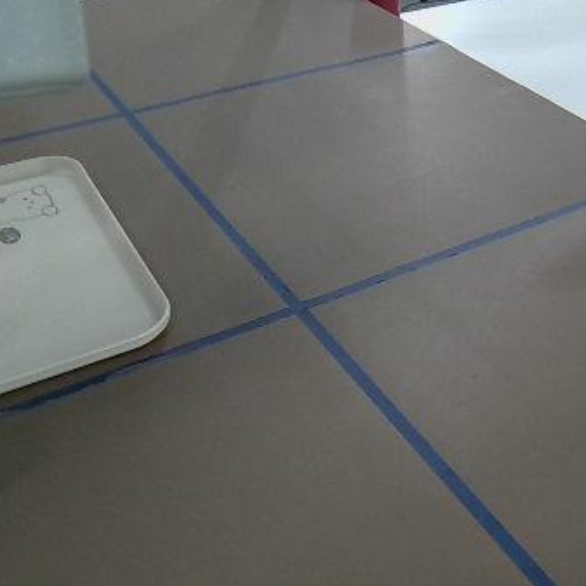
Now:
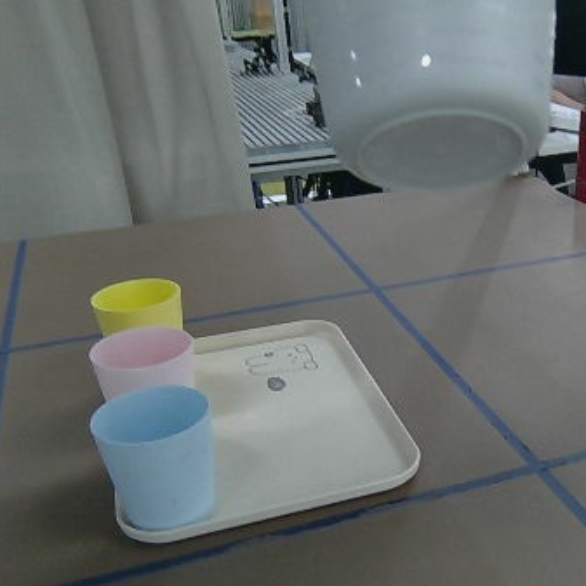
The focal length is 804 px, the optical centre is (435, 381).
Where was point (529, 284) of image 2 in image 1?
[299, 99]
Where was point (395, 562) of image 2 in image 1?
[144, 425]
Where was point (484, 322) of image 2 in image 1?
[248, 147]
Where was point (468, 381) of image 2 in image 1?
[228, 217]
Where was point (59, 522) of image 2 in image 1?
out of view
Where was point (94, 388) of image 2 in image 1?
out of view
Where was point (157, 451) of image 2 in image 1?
out of view
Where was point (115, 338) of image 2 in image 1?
out of view
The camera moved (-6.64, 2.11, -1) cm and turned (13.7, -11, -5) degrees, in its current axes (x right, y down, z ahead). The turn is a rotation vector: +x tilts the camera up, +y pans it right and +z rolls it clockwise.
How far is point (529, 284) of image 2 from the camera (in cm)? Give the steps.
Same point in image 1: (299, 99)
Lens distortion: small
Corrected for the turn = (299, 99) rotated by (-13.7, 11, 5) degrees = (473, 301)
Parallax in x = 473 − 529 = -56 px
Pixels from centre = 473 − 435 = 38 px
Depth = (focal length × move right − pixels from centre × move ahead) ÷ parallax = (804 × (-6.64) − 38 × (-1)) ÷ (-56) = (-5338.56 − (-38)) ÷ (-56) = -5300.56 ÷ (-56) = 94.7 cm
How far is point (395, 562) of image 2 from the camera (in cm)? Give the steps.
Same point in image 1: (144, 425)
Lens distortion: small
Corrected for the turn = (144, 425) rotated by (-13.7, 11, 5) degrees = (291, 598)
Parallax in x = 291 − 395 = -104 px
Pixels from centre = 291 − 435 = -144 px
Depth = (focal length × move right − pixels from centre × move ahead) ÷ parallax = (804 × (-6.64) − (-144) × (-1)) ÷ (-104) = (-5338.56 − 144) ÷ (-104) = -5482.56 ÷ (-104) = 52.7 cm
